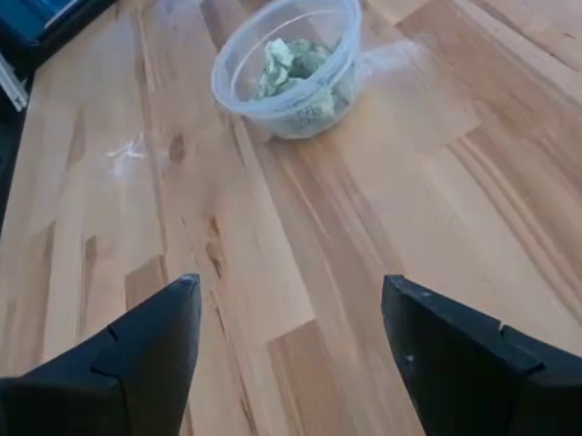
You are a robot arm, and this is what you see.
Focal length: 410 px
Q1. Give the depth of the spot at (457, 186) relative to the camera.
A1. approx. 22.2 centimeters

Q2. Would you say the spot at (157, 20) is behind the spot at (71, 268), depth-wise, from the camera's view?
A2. yes

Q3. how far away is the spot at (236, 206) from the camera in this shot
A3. approx. 28.9 centimeters

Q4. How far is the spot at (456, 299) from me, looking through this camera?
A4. approx. 19.5 centimeters

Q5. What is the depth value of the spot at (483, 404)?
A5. approx. 6.9 centimeters

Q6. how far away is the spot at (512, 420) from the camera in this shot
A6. approx. 6.3 centimeters

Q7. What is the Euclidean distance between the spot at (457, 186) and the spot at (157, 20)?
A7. approx. 45.9 centimeters

